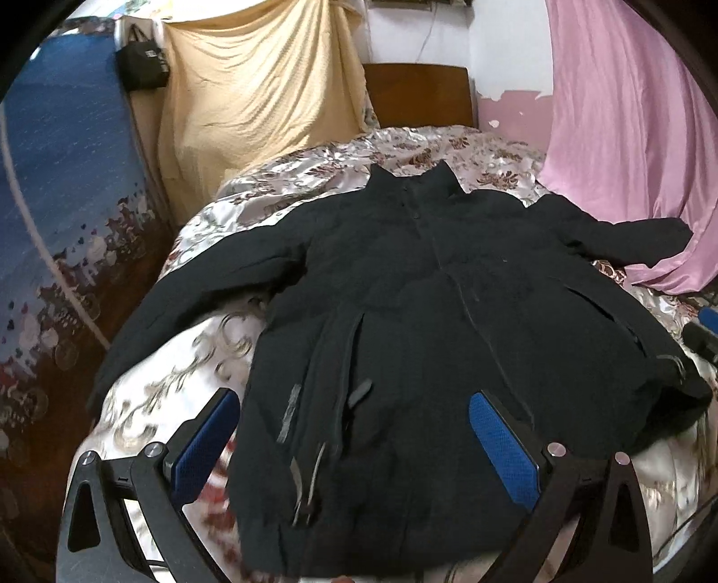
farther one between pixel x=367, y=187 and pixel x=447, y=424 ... pixel x=367, y=187
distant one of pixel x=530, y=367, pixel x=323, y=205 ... pixel x=323, y=205
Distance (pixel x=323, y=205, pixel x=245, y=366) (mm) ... 375
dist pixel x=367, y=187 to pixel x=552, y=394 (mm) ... 525
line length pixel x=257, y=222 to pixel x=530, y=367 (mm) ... 606
